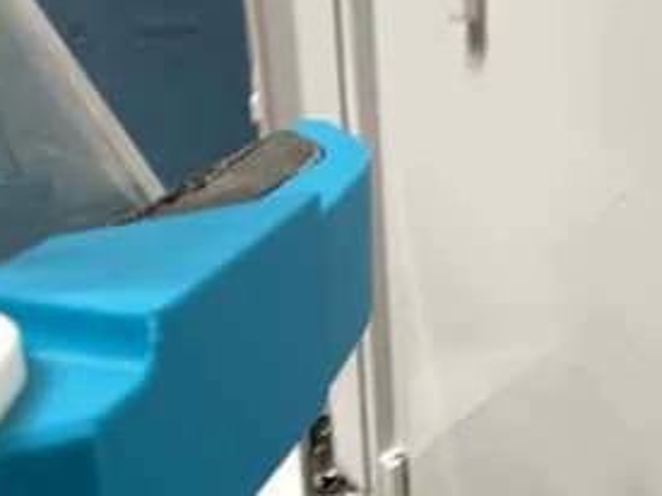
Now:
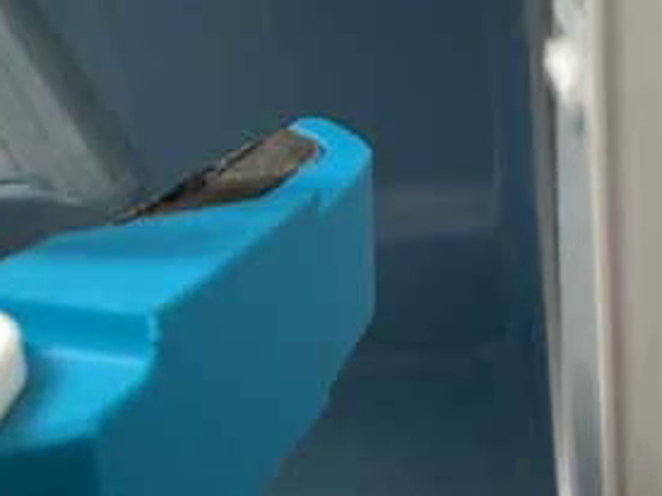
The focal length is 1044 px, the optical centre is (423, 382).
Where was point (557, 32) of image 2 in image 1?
[255, 82]
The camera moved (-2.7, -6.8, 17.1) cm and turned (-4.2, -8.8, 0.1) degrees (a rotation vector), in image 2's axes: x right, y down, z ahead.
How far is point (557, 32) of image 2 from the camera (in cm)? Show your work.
Same point in image 1: (255, 82)
Lens distortion: small
With the camera's turn undone = (255, 82) rotated by (4.2, 8.8, -0.1) degrees = (414, 2)
Parallax in x = 414 - 557 = -143 px
Pixels from centre = 414 - 423 = -9 px
Depth = (focal length · move right - pixels from centre · move ahead) / parallax = (1044 · (-2.7) - (-9) · 17.1) / (-143) = (-2818.8 - (-153.9)) / (-143) = -2664.9 / (-143) = 18.6 cm
